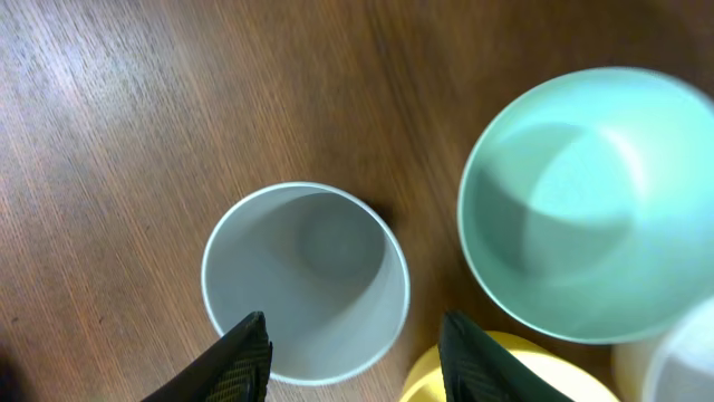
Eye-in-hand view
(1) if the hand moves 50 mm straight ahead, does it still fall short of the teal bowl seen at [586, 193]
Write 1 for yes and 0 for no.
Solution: 1
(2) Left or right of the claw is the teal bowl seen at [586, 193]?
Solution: Right
